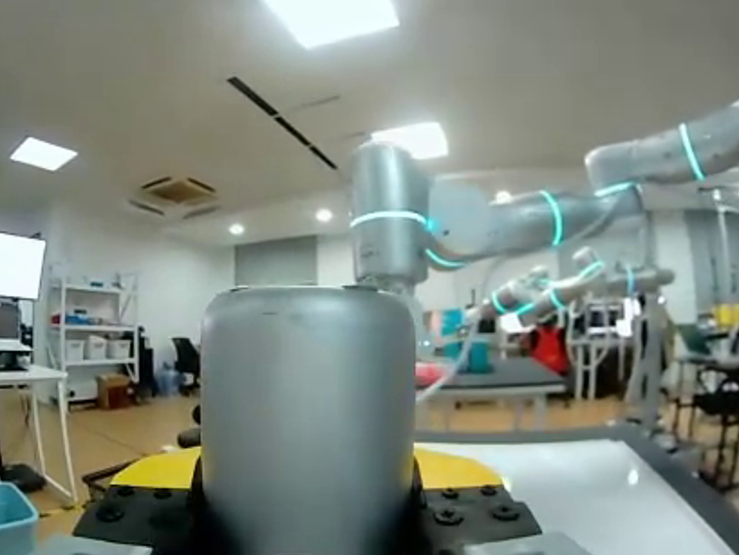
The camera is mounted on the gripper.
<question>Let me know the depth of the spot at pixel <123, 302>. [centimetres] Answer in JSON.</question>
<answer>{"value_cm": 441.2}</answer>
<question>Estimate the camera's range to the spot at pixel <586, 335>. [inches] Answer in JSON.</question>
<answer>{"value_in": 168.0}</answer>
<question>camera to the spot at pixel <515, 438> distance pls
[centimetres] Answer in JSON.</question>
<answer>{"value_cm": 67.2}</answer>
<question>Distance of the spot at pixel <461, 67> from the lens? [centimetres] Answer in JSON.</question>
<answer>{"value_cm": 228.2}</answer>
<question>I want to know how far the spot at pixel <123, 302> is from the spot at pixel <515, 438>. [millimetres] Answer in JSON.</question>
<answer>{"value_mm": 5195}</answer>
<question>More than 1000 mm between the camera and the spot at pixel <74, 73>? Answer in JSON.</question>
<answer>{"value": true}</answer>
